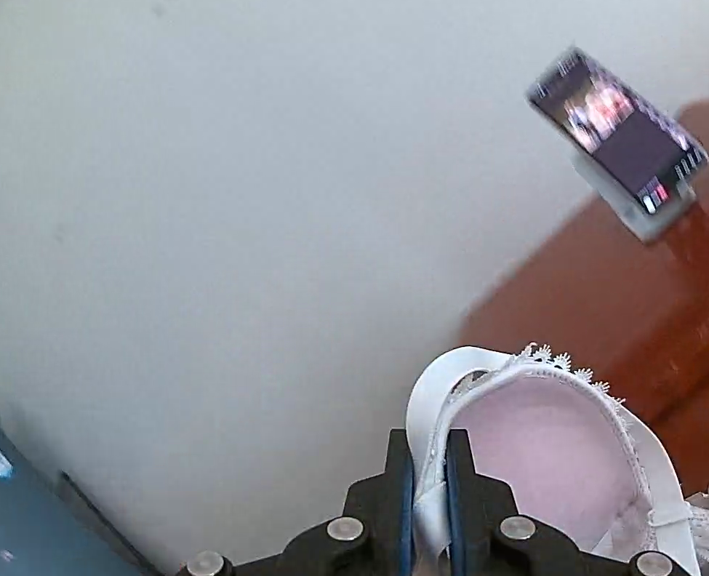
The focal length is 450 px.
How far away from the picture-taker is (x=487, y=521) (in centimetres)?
7.5

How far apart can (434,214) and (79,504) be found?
133.0 cm

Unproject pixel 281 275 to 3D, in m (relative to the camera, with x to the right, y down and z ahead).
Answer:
(-0.130, -0.023, 0.788)

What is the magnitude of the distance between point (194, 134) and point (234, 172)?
114mm

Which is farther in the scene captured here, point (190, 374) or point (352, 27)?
point (190, 374)

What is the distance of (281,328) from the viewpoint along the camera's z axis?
82.8 cm

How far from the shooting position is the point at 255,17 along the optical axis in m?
0.65

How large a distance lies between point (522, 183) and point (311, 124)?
0.34 meters

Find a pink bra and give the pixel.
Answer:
(539, 468)

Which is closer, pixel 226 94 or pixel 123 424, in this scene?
pixel 226 94

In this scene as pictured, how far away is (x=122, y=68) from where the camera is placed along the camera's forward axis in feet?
2.40

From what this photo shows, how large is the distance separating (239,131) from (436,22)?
0.37 metres

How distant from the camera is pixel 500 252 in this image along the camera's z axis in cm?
66.6

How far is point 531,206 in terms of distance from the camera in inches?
24.71

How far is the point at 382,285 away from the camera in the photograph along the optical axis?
0.74 m

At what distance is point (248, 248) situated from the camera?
2.586 feet

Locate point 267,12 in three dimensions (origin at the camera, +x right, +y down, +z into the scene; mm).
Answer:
(-162, -463, 640)

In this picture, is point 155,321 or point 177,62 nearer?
point 177,62
